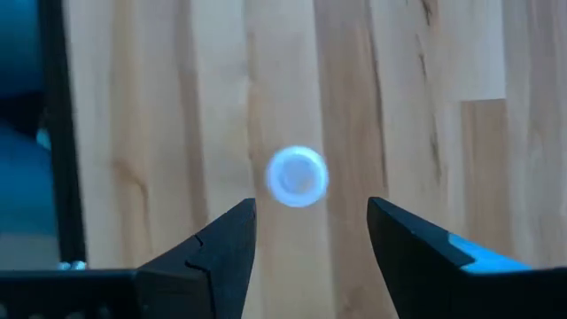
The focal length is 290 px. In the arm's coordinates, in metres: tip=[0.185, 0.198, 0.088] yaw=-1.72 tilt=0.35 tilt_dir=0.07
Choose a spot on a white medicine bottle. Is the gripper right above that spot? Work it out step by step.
White medicine bottle: pixel (297, 177)
Spot straight below the gripper: (315, 183)
Error right in the image ≈ -0.014 m
Error up in the image ≈ 0.005 m
Image right, in the arm's axes = (cos(yaw), sin(yaw)) = (cos(-1.72), sin(-1.72)) = (-0.149, -0.989)
Image up, in the arm's axes = (-sin(yaw), cos(yaw)) = (0.989, -0.149)
Move = error right · image right + error up · image up = -0.014 · (-0.149, -0.989) + 0.005 · (0.989, -0.149) = (0.007, 0.013) m
New position = tip + move = (0.185, 0.198) + (0.007, 0.013) = (0.192, 0.211) m
Distance to move = √(0.007² + 0.013²) = 0.015 m
Lined up (within 0.02 m)? 0.015 < 0.02, so yes
